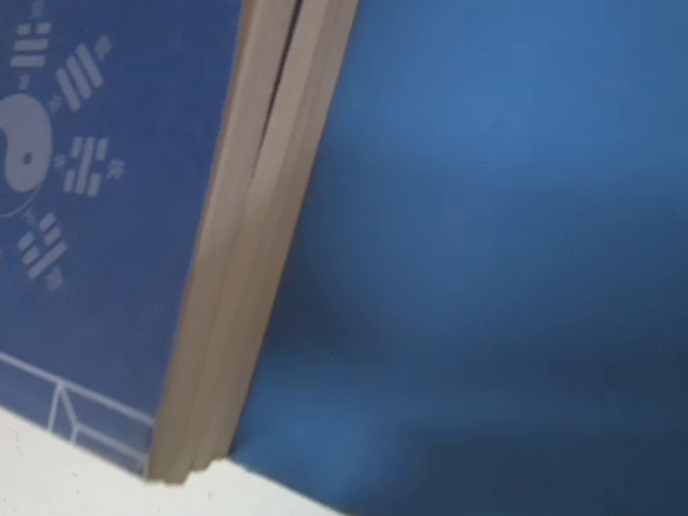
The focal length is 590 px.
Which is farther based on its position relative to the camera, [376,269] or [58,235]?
[376,269]

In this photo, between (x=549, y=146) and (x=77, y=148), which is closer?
(x=77, y=148)

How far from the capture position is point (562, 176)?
0.411ft

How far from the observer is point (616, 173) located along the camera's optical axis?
0.124m

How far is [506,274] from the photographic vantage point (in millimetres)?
123

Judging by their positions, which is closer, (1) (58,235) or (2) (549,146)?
(1) (58,235)

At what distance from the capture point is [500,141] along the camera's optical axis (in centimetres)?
12.9

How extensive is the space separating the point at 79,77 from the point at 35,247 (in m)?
0.031

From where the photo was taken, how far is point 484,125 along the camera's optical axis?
0.429ft

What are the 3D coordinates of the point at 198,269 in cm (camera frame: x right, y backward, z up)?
(-2.3, -9.3, -0.2)

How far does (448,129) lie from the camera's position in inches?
5.21

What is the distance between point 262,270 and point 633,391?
0.062 meters

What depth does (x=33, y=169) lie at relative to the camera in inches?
4.01

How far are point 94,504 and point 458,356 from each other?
0.234 m

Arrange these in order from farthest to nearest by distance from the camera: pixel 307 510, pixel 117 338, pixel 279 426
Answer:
pixel 307 510
pixel 279 426
pixel 117 338

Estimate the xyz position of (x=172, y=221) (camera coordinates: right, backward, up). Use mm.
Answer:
(-27, -92, 5)

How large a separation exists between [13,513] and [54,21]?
0.915ft

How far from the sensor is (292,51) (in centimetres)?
11.0

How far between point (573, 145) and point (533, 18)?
2.7cm

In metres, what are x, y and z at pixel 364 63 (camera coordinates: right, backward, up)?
(0.003, -0.140, 0.041)

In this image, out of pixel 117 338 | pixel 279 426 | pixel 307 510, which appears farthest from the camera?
pixel 307 510

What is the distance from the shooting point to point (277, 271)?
128 mm

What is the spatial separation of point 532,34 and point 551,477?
3.04 inches
